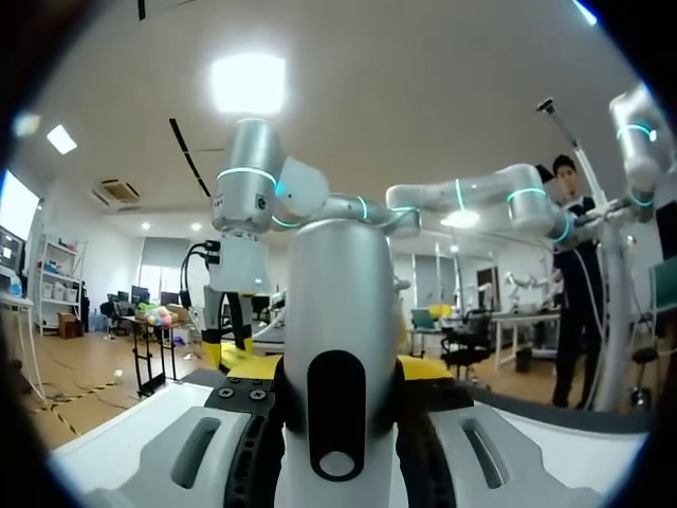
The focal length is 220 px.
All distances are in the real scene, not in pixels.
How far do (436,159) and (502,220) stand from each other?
111.91 inches

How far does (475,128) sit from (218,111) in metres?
2.573

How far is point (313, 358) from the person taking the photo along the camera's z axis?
0.250 ft

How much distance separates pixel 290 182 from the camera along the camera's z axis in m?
0.354

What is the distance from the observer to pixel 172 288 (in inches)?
159.37

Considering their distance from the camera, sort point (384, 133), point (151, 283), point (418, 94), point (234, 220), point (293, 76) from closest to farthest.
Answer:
point (234, 220) < point (293, 76) < point (418, 94) < point (384, 133) < point (151, 283)

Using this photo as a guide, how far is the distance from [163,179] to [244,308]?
3.413 metres

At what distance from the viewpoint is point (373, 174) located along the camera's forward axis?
9.115 ft

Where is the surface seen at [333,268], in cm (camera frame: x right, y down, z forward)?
(-0.4, 0.2, 8.4)

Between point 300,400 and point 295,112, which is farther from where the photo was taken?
point 295,112

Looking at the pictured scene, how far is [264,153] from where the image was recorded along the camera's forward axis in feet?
0.976

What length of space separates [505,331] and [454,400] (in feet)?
15.235

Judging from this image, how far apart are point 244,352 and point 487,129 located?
8.756 feet

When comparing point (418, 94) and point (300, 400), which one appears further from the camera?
point (418, 94)

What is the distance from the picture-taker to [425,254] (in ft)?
18.192

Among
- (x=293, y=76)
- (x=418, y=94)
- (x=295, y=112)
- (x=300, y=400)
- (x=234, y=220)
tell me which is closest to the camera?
(x=300, y=400)

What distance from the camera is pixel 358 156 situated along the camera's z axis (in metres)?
2.418

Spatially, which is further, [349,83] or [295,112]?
[295,112]

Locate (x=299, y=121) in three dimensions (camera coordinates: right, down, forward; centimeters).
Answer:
(-42.8, -137.1, 184.2)

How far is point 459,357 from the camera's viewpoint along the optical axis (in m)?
1.889

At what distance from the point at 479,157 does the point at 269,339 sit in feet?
9.642

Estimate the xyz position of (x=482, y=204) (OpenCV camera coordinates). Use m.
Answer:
(0.380, -0.156, 0.514)

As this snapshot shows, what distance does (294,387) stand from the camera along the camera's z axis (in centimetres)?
7.7
